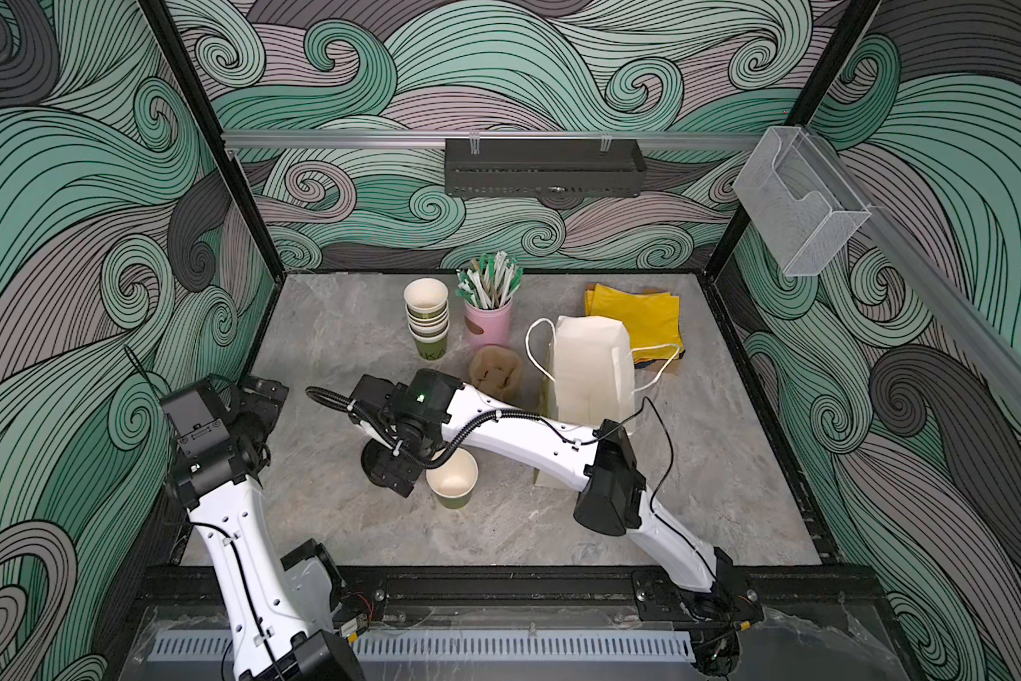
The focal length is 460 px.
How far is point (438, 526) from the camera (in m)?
0.824
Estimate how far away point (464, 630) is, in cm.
72.1
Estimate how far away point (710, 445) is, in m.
0.924
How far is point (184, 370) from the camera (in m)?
0.887
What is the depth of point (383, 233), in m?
1.201
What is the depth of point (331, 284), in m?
1.207
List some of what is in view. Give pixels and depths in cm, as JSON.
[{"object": "stack of green paper cups", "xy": [426, 299], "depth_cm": 96.8}, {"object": "yellow napkin stack", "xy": [653, 321], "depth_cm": 106.6}, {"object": "pink cup holder", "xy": [482, 327], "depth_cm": 99.5}]
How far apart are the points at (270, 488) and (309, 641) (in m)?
0.537
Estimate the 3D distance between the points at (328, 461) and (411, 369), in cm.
26.1
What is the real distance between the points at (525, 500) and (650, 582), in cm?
23.9
